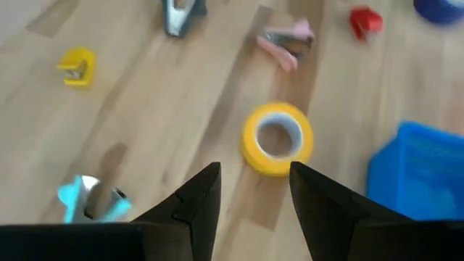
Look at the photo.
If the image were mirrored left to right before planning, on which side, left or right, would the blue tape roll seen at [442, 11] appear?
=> left
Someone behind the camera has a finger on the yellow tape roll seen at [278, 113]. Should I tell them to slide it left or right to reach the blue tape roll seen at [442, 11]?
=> right
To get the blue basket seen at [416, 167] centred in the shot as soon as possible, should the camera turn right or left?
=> right
